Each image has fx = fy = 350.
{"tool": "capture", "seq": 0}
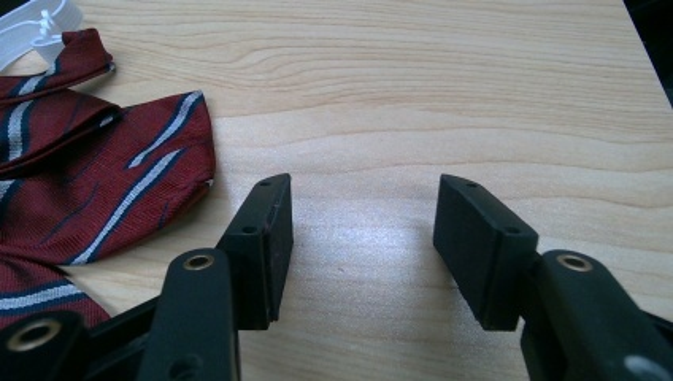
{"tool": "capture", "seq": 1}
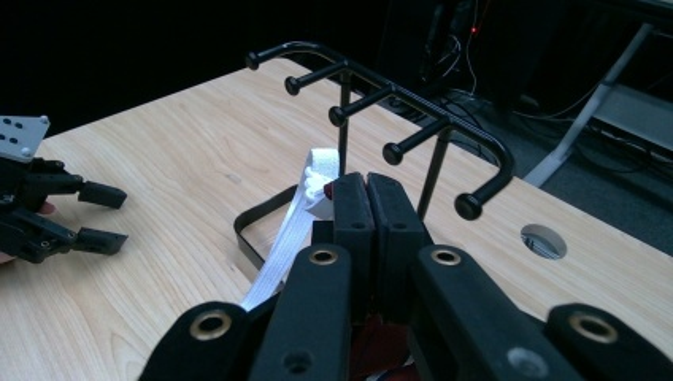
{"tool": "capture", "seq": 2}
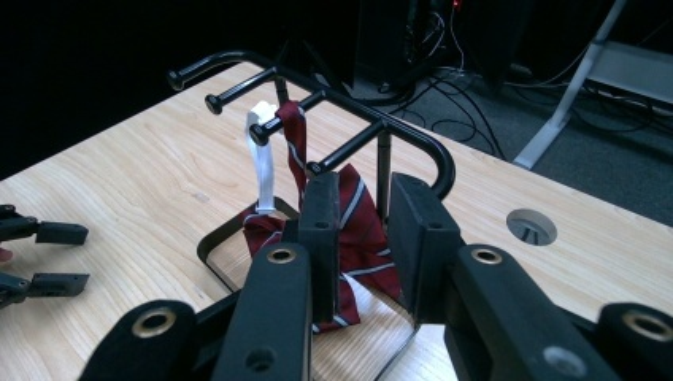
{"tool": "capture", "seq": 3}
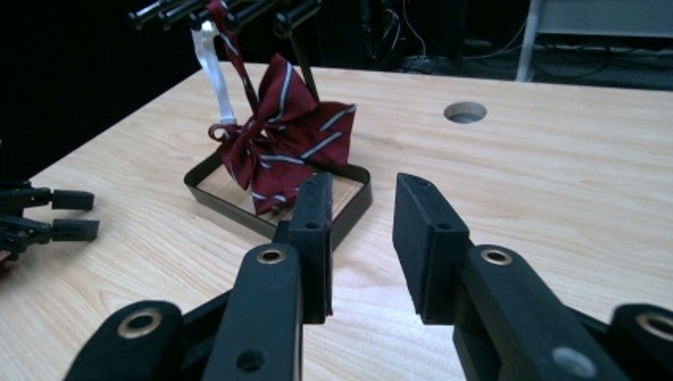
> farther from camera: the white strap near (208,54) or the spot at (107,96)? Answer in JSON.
{"result": "spot at (107,96)"}
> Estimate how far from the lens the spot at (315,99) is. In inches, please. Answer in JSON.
{"result_in": 11.9}
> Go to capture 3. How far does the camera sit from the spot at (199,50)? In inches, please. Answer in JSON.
{"result_in": 11.4}
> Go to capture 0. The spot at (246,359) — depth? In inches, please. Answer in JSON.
{"result_in": 3.7}
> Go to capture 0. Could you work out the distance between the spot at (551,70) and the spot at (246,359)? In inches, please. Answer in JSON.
{"result_in": 6.4}
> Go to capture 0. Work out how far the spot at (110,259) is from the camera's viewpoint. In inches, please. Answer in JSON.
{"result_in": 4.2}
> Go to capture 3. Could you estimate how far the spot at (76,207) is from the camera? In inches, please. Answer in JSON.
{"result_in": 16.3}
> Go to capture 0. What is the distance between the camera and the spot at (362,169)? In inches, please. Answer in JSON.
{"result_in": 4.9}
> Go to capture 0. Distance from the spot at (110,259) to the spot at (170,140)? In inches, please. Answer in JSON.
{"result_in": 1.7}
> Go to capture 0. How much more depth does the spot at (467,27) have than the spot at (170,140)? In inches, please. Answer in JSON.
{"result_in": 1.6}
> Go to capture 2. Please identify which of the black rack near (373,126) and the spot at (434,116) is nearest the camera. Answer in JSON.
{"result": "black rack near (373,126)"}
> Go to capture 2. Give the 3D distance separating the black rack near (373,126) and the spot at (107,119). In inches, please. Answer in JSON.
{"result_in": 40.7}
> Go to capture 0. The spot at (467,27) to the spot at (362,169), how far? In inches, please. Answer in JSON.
{"result_in": 3.8}
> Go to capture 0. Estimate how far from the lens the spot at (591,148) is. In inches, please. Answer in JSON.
{"result_in": 5.1}
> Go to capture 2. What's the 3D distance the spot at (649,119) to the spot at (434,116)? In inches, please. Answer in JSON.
{"result_in": 37.9}
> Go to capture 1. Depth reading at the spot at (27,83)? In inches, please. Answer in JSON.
{"result_in": 31.9}
